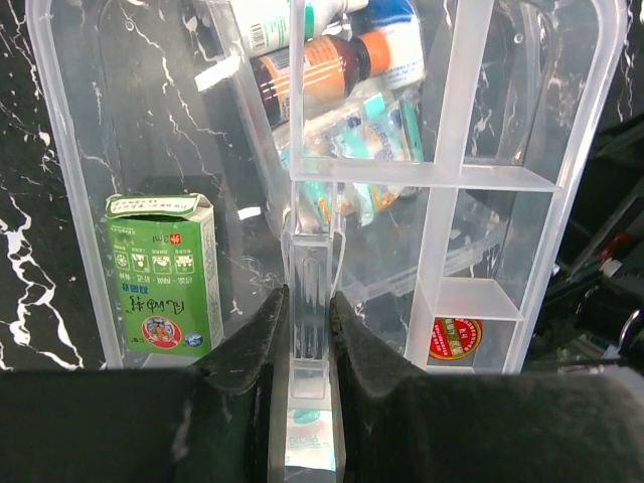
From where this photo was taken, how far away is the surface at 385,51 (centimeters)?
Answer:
26.0 centimeters
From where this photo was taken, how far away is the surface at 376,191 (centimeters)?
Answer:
28.3 centimeters
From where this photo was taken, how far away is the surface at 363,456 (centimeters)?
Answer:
5.8 centimeters
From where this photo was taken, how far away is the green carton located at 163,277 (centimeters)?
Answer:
16.7 centimeters
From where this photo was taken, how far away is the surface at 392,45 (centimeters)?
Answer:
25.9 centimeters
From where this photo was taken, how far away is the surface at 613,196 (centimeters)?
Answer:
20.9 centimeters
